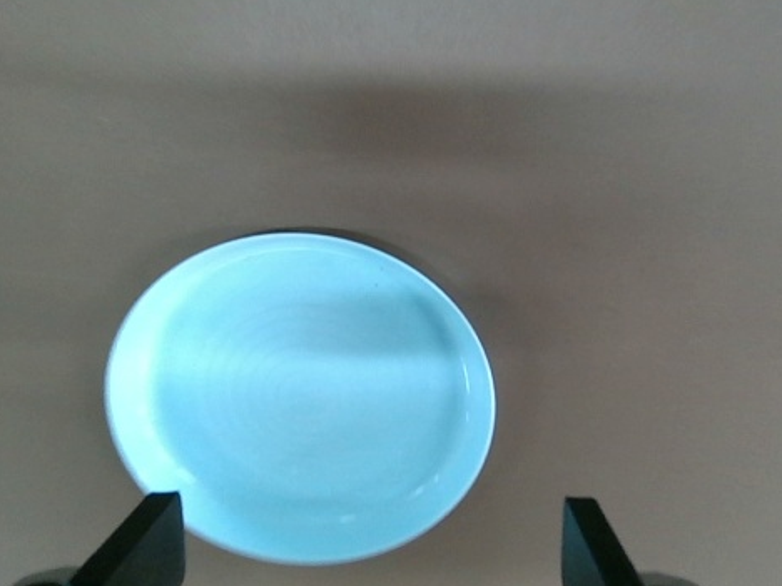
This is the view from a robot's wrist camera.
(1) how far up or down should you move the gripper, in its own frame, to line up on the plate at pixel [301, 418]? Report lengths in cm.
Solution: 3.0 centimetres down
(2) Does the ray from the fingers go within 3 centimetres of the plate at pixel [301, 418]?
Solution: no
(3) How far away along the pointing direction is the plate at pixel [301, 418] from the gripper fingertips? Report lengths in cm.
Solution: about 16.2 centimetres
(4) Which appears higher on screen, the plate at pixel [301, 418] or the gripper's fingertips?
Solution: the plate at pixel [301, 418]
